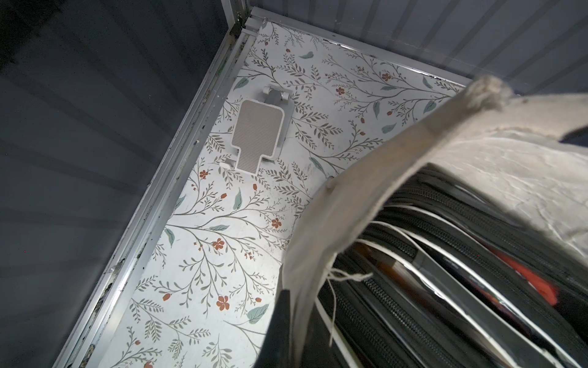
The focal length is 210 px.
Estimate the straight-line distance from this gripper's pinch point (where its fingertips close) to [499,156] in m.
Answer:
0.14

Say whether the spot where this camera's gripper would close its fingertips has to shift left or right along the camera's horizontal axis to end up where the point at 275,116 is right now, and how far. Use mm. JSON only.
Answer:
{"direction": "left", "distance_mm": 26}

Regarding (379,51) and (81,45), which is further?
(379,51)

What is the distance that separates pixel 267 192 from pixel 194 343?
21.6 centimetres

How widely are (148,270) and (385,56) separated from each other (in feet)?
1.73

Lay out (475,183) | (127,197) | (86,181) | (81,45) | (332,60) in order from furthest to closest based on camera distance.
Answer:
(332,60)
(127,197)
(86,181)
(81,45)
(475,183)

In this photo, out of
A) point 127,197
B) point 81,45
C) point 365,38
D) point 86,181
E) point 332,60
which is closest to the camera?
point 81,45

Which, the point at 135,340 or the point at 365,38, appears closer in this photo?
the point at 135,340

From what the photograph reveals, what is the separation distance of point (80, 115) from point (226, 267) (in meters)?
0.25

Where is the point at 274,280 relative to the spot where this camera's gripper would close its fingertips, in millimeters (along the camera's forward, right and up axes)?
(204, -27, -82)

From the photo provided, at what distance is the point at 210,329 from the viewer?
282mm

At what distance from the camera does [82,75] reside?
9.01 inches

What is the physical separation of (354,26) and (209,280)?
0.50 m

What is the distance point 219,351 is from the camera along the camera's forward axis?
27.7 centimetres

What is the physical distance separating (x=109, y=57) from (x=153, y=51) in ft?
0.22

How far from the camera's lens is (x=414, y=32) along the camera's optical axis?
0.39 meters

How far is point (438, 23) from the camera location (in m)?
0.36

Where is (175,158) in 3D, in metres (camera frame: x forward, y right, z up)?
(0.369, -0.213, 0.041)

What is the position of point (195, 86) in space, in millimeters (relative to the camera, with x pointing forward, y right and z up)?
(399, -190, 175)

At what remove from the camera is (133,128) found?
0.30 m

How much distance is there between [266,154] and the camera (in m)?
0.29

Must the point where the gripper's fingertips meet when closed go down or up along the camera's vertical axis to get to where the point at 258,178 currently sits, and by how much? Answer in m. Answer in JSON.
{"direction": "up", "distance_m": 0.057}

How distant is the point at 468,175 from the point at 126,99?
391 mm

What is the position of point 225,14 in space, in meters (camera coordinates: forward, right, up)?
(0.419, -0.139, 0.321)

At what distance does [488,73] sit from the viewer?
40.5 cm

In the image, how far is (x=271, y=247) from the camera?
308mm

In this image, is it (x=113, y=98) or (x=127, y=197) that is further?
(x=127, y=197)
